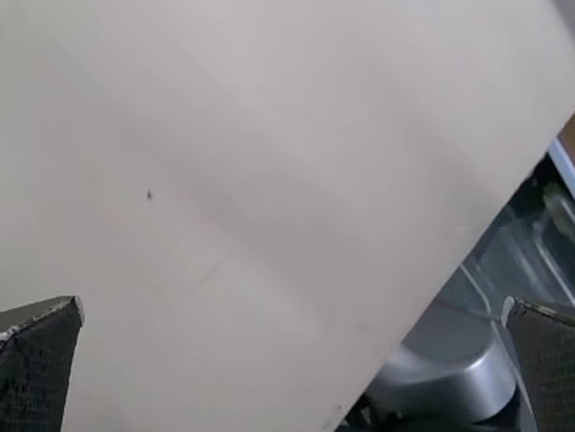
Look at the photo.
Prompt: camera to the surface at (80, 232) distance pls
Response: about 132 mm

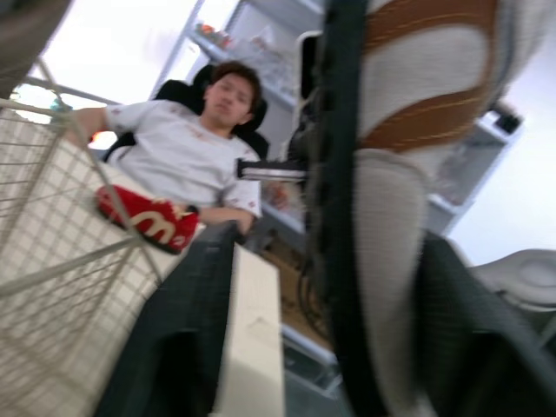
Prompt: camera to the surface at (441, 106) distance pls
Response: about 71 mm

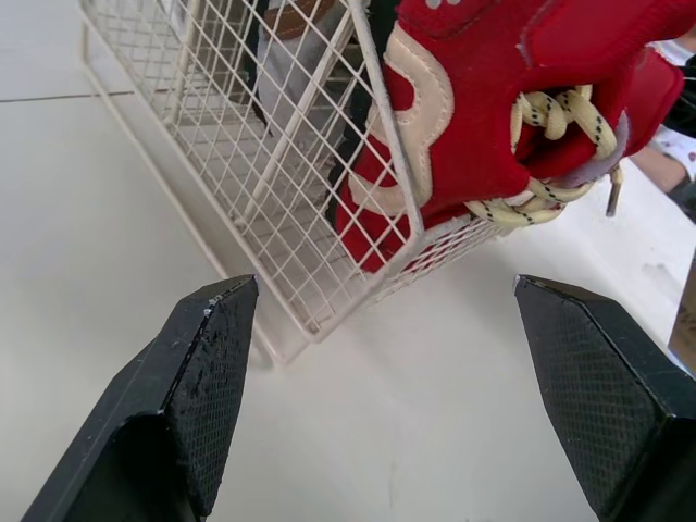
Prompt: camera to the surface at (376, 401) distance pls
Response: about 219 mm

